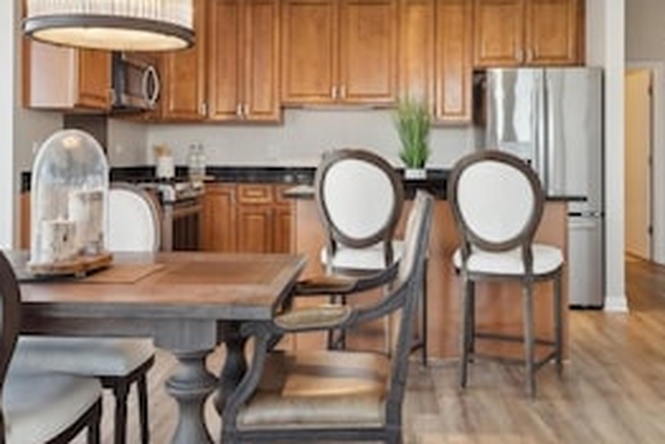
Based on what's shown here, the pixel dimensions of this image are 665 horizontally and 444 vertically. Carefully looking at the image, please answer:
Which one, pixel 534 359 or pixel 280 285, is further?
pixel 534 359

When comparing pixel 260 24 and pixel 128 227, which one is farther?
pixel 260 24

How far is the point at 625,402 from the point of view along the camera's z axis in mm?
3602

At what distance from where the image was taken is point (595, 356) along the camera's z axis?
4392 mm

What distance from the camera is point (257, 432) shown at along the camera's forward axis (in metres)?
2.12

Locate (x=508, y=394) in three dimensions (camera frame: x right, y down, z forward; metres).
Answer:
(0.83, 0.79, 3.73)

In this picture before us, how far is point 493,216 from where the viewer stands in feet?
12.3

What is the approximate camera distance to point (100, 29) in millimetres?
2320

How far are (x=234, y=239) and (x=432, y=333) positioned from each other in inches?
104

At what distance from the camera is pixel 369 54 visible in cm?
644

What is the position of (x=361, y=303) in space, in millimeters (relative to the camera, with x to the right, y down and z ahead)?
(156, 408, 4128)

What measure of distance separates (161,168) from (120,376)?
13.1ft

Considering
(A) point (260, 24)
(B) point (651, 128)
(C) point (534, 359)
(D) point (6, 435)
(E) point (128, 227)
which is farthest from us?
(B) point (651, 128)

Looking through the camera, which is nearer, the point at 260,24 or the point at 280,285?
the point at 280,285

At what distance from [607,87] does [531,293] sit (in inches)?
97.0

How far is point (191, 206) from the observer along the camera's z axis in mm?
6185

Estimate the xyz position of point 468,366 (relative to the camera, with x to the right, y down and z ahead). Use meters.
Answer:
(0.70, 0.73, 4.11)

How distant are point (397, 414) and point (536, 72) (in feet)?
13.4

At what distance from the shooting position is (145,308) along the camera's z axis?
192 centimetres

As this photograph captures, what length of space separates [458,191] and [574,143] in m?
2.17

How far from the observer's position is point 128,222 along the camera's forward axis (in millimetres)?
3058

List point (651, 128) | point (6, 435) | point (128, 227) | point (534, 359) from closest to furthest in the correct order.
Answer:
point (6, 435), point (128, 227), point (534, 359), point (651, 128)

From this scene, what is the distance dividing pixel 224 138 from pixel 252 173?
46cm
